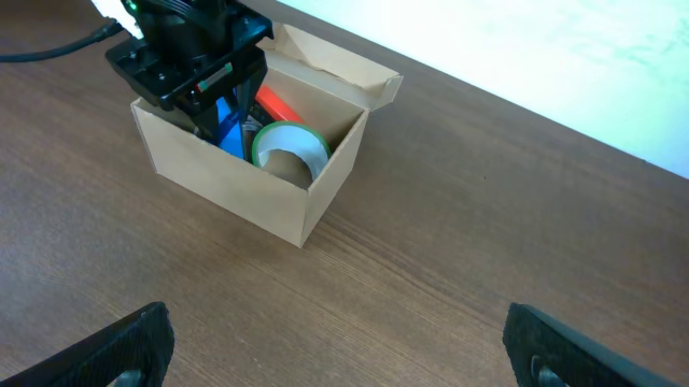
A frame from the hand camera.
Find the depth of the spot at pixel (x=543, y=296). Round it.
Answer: Roughly 15 inches
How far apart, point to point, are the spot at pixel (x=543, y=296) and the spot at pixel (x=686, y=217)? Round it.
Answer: Roughly 13 inches
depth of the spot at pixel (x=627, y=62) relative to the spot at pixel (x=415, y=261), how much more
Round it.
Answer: Roughly 5 inches
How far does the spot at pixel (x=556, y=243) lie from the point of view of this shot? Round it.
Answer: Roughly 17 inches
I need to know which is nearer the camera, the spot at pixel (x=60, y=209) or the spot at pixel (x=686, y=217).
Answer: The spot at pixel (x=60, y=209)
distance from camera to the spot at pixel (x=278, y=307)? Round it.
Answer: Roughly 13 inches
